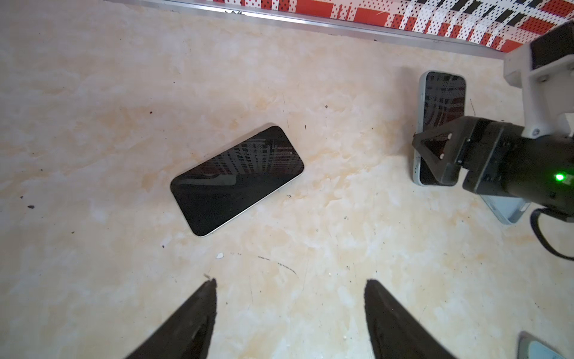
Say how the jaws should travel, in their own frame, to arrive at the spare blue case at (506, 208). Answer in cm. 33.9cm to the right, 9.4cm down, 19.6cm forward.
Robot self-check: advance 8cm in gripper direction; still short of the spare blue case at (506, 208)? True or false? True.
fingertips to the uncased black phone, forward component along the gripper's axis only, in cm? About 14.9cm.
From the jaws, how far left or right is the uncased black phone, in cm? 6.0cm to the left.
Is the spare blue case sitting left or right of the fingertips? Right.
